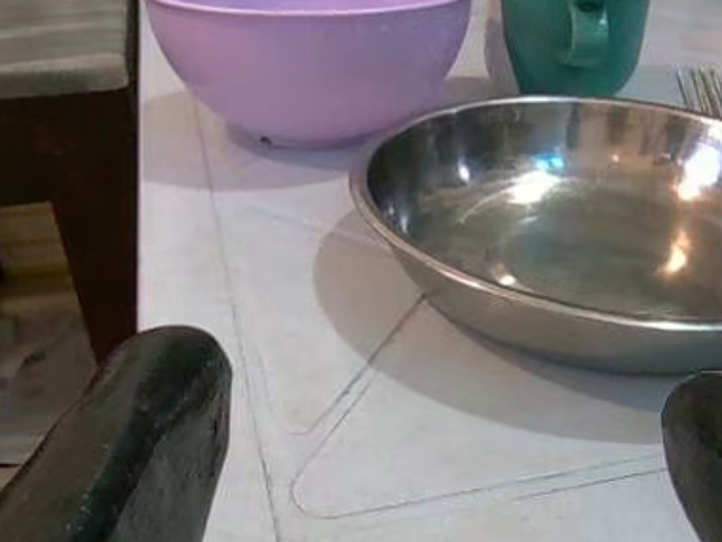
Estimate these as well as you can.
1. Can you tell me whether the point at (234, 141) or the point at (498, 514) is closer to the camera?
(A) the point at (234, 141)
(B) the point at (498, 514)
B
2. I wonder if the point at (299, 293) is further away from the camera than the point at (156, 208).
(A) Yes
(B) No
B
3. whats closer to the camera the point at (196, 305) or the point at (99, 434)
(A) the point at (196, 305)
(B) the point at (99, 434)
B
